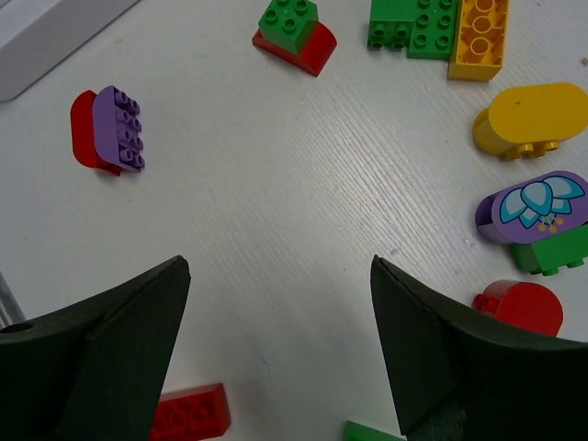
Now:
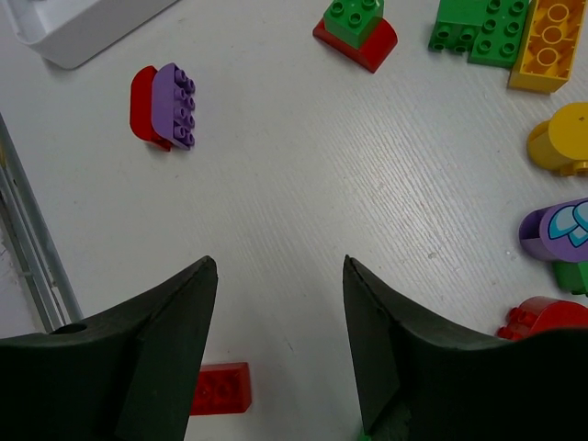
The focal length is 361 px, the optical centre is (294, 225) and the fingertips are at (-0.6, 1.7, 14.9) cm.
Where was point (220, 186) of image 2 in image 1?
[176, 206]
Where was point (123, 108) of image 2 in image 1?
[65, 136]
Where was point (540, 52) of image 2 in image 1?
[473, 42]
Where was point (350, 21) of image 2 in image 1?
[285, 27]
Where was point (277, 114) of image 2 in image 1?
[226, 127]
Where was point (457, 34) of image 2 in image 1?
[392, 31]
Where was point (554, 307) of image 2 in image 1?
[514, 289]
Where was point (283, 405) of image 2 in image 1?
[263, 422]
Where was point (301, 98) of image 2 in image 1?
[248, 109]
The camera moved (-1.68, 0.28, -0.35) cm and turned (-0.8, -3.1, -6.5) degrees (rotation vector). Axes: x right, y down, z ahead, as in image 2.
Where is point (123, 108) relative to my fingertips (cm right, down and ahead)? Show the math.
Match in image 1: (65, 136)
Lens distortion: small
Without the rotation = (65, 136) rotated by (0.8, 3.1, 6.5) degrees = (102, 110)
Disparity in x = 102 - 123 = -21 px
Pixels from centre = 102 - 294 = -192 px
Depth = (focal length * move right - pixels from centre * move ahead) / disparity = (361 * (-1.68) - (-192) * (-0.35)) / (-21) = (-606.48 - 67.2) / (-21) = -673.68 / (-21) = 32.1 cm
Right of the camera: about -15.3 cm
Down from the camera: about -10.5 cm
Offset = (right, down, depth) - fingertips = (-15.3, -10.5, 32.1) - (-0.6, 1.7, 14.9) = (-14.7, -12.2, 17.2) cm
Would the fingertips close on that exact spot? no
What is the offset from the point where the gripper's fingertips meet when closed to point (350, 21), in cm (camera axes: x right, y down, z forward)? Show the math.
Match in image 1: (285, 27)
Lens distortion: small
Without the rotation = (285, 27) rotated by (0.8, 3.1, 6.5) degrees = (327, 21)
Disparity in x = 327 - 350 = -23 px
Pixels from centre = 327 - 294 = 33 px
Depth = (focal length * move right - pixels from centre * move ahead) / disparity = (361 * (-1.68) - 33 * (-0.35)) / (-23) = (-606.48 - (-11.55)) / (-23) = -594.93 / (-23) = 25.9 cm
Right of the camera: about 4.1 cm
Down from the camera: about -14.9 cm
Offset = (right, down, depth) - fingertips = (4.1, -14.9, 25.9) - (-0.6, 1.7, 14.9) = (4.7, -16.6, 11.0) cm
Would the fingertips close on that exact spot? no
